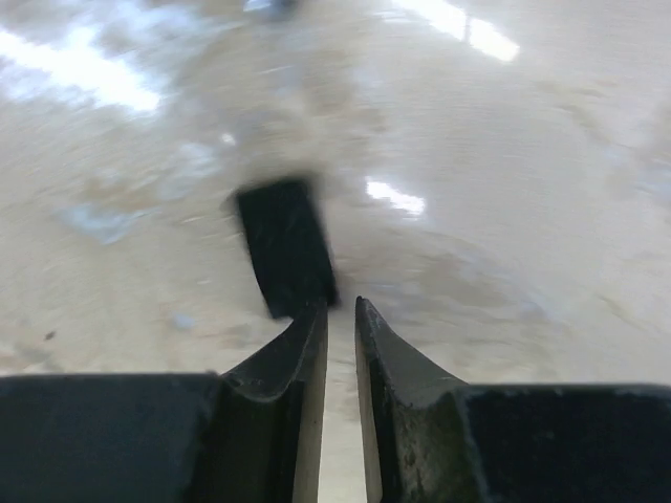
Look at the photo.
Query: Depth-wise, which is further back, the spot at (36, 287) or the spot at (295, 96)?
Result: The spot at (36, 287)
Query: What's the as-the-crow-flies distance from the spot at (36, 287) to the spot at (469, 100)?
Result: 16.3 centimetres
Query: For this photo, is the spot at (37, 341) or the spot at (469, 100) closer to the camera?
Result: The spot at (469, 100)
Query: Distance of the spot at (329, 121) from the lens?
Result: 12.8 centimetres
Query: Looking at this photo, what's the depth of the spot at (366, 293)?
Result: 16.2 centimetres
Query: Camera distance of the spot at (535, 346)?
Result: 18.5 centimetres
